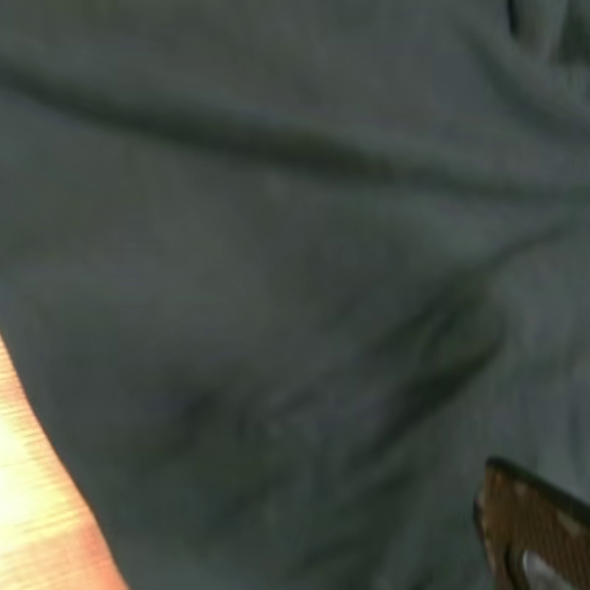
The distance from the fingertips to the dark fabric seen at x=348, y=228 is 168 mm.
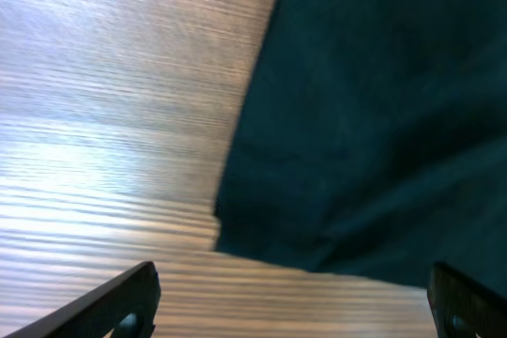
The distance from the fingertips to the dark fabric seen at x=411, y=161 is 111 mm.
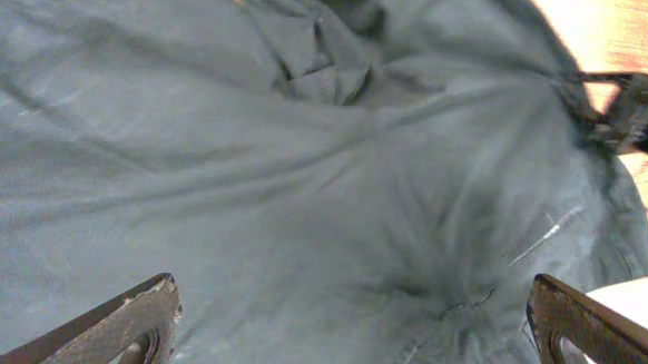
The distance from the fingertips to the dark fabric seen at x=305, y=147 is 196 mm.
